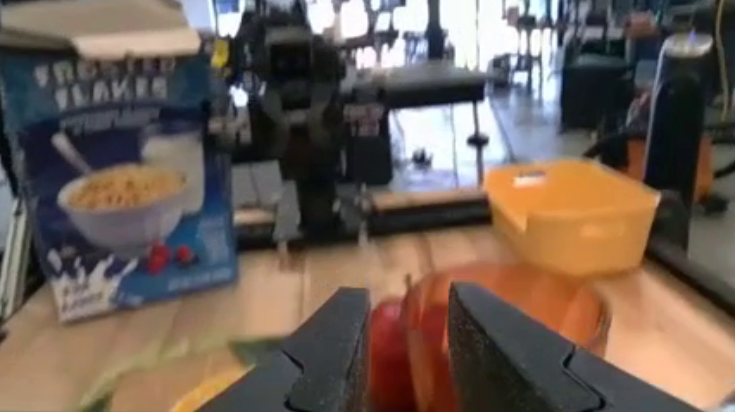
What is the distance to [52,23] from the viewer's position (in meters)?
0.536

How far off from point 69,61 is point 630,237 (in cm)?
59.4

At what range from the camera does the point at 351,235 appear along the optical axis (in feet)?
2.445

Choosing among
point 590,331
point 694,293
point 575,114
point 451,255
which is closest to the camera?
point 590,331

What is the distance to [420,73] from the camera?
4.288 ft

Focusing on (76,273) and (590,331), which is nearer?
(590,331)

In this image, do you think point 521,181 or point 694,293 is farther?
point 521,181

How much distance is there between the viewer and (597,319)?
23.5 centimetres

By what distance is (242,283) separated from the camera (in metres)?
0.656

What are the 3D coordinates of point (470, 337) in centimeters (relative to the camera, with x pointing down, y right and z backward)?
(2.2, 1.7, -9.5)

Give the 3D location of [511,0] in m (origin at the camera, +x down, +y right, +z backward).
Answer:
(-1.704, 1.195, -4.625)

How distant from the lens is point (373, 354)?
0.387m

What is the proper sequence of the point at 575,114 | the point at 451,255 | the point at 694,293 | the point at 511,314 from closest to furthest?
1. the point at 511,314
2. the point at 694,293
3. the point at 451,255
4. the point at 575,114

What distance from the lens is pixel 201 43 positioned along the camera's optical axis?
0.585 metres

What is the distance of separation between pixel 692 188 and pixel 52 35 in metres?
1.567

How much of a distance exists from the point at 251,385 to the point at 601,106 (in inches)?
192.55

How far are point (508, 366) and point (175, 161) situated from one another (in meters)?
0.574

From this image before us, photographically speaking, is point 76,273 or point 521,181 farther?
point 521,181

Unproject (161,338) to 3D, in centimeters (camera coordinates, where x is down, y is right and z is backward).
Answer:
(13.2, -20.4, -55.2)

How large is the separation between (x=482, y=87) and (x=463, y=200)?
0.484 metres

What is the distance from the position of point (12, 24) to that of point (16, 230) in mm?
267

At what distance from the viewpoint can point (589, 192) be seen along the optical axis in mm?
716

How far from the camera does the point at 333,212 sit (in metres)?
0.742
